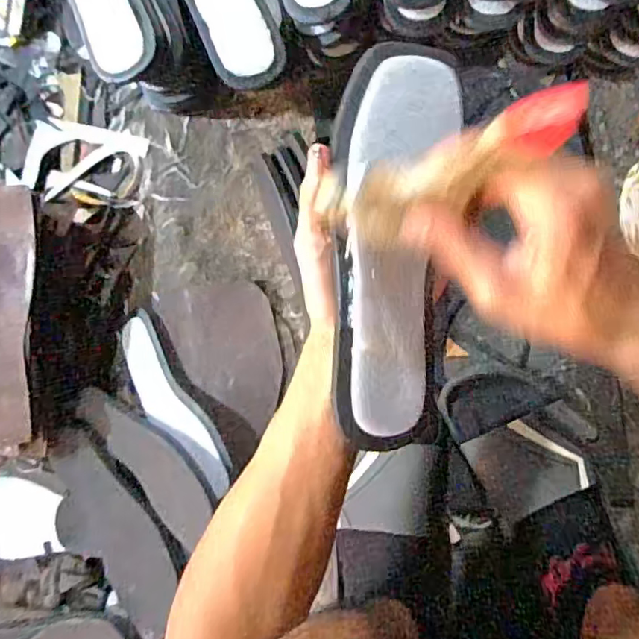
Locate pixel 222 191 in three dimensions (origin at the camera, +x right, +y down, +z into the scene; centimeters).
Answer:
(-11.0, -15.6, 63.8)

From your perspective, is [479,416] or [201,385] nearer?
[479,416]

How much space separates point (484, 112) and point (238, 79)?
0.267 metres

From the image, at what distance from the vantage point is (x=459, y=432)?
54.0 centimetres

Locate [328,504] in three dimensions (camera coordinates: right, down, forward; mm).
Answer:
(10, 109, 364)

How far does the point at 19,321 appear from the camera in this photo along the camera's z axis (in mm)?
616

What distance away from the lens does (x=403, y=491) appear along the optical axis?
532 millimetres

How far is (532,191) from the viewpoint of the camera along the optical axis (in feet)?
0.745

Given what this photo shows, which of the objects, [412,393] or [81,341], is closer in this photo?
[412,393]

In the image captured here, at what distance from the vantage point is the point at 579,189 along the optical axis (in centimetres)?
22.6

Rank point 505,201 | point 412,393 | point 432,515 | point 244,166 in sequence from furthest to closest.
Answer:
point 244,166 > point 432,515 > point 412,393 > point 505,201

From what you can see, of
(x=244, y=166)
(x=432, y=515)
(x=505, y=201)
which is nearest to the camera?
(x=505, y=201)

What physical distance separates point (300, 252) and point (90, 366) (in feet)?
1.404

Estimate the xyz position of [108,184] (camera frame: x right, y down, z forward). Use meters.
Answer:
(-0.261, -0.177, 0.701)

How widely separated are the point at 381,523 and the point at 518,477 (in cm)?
13.2

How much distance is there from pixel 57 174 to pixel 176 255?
8.44 inches

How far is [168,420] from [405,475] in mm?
264

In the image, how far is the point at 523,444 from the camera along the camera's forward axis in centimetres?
51.1

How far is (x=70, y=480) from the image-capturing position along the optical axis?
704mm

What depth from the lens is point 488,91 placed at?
1.743 ft

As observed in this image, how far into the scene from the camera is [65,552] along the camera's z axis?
74.1cm

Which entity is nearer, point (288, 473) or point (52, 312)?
point (288, 473)

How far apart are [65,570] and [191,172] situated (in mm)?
487
